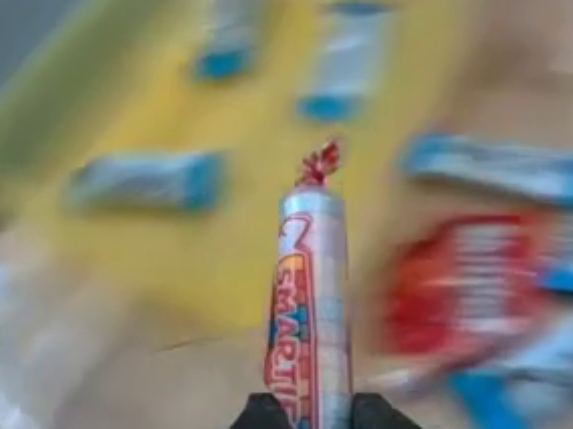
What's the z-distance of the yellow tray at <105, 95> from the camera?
~425mm
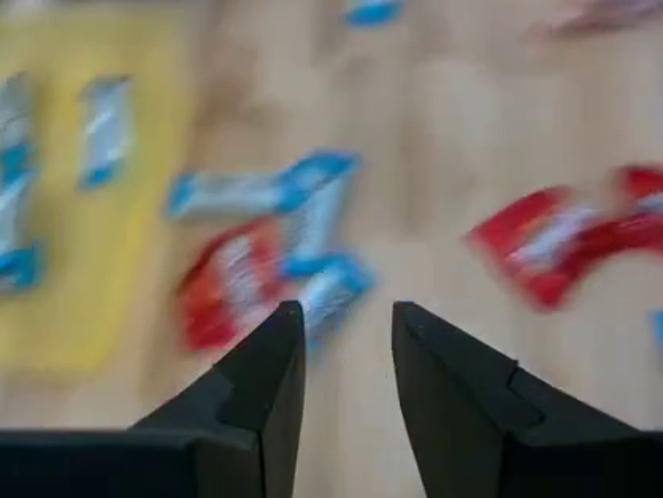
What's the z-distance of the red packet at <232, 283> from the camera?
~337mm
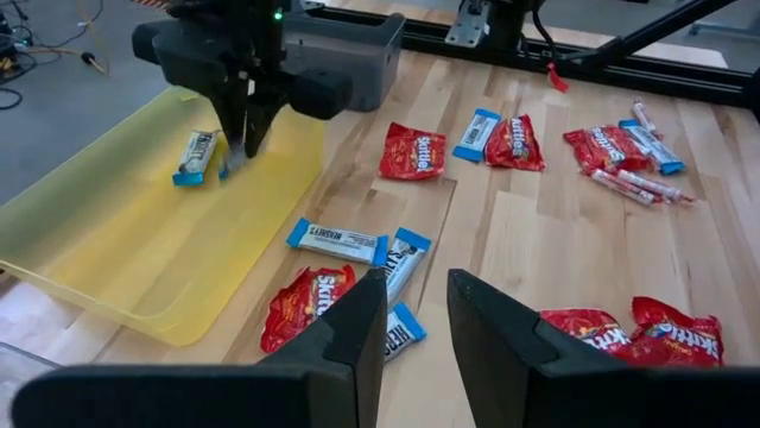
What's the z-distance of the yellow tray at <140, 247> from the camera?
~359mm
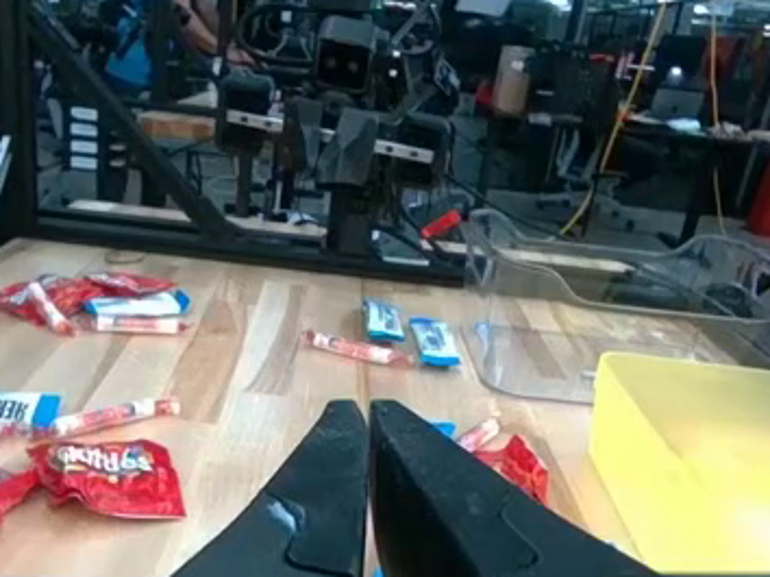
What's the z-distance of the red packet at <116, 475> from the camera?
~373mm
